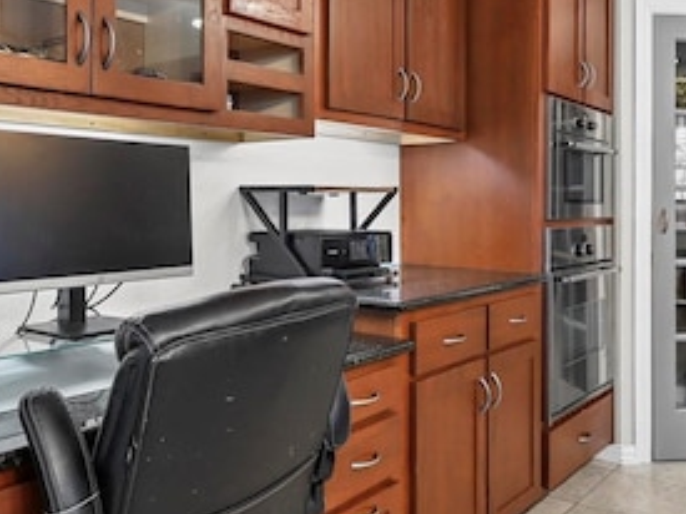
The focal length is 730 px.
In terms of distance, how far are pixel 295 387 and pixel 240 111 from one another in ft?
3.56

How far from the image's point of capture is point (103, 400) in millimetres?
1375

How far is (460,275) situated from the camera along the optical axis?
2.75 m

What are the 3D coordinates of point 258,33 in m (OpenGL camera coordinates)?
(-0.24, 0.62, -1.97)

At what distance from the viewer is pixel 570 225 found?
298 cm

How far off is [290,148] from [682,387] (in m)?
2.15

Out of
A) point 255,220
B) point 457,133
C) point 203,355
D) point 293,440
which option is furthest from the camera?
point 457,133

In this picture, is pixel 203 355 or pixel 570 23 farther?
pixel 570 23

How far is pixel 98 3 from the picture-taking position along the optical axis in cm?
157

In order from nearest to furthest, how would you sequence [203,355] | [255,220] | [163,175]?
[203,355]
[163,175]
[255,220]

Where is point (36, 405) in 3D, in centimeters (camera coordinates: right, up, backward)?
(-44, -21, -105)

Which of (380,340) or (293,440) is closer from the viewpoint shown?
(293,440)

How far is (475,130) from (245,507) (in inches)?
80.0

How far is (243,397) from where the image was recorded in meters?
1.15

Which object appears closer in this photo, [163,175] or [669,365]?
[163,175]

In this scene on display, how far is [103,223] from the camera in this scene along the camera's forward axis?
1711 millimetres

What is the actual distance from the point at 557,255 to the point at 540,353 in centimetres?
39

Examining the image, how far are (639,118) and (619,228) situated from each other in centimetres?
50

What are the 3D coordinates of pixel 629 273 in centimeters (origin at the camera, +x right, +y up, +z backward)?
(129, -6, -336)

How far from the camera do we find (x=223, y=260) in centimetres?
233

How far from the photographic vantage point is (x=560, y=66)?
9.46 feet

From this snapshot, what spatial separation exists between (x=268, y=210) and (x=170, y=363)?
56.8 inches

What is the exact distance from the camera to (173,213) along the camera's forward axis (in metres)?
1.90
